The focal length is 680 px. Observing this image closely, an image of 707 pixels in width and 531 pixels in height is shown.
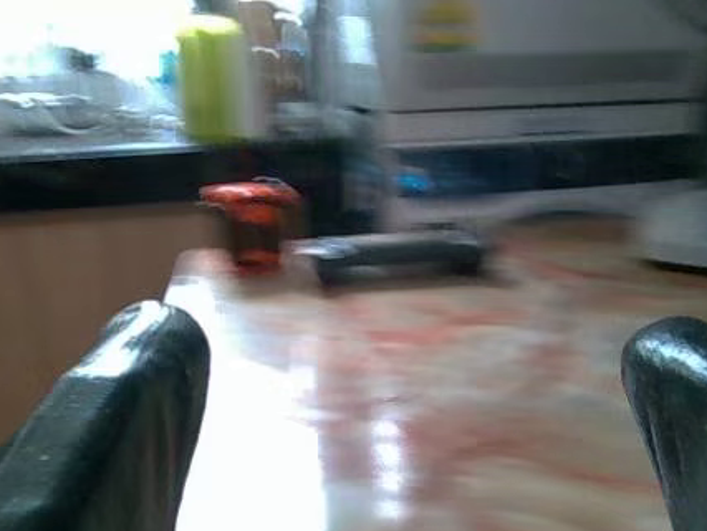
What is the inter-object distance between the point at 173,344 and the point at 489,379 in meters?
0.394

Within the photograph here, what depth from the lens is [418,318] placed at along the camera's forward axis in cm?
58.3

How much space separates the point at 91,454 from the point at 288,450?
0.328 m

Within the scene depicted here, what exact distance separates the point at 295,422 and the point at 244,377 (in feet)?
0.254

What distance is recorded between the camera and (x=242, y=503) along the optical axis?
33.6 cm

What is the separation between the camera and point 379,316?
0.590 m

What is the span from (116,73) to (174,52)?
322 mm

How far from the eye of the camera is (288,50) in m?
1.120

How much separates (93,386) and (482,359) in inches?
17.28

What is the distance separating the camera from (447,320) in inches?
22.68

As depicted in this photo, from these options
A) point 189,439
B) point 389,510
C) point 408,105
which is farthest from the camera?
point 408,105

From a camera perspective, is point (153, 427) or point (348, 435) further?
point (348, 435)

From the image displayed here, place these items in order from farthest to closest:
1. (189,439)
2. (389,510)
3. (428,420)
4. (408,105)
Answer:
(408,105)
(428,420)
(389,510)
(189,439)

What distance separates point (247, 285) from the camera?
27.46 inches

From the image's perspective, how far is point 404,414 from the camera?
1.375ft

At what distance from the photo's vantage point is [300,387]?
457mm

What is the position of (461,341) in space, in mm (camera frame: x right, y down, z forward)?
(83, 58, 528)

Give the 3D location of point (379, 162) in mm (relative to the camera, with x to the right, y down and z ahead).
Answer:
(43, -160, 1107)

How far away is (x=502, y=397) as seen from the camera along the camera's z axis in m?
0.436

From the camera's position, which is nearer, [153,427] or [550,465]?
[153,427]

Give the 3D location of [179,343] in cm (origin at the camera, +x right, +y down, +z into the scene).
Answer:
(-2.3, 1.0, 9.3)

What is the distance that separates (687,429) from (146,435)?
0.065 metres

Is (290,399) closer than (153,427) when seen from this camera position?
No
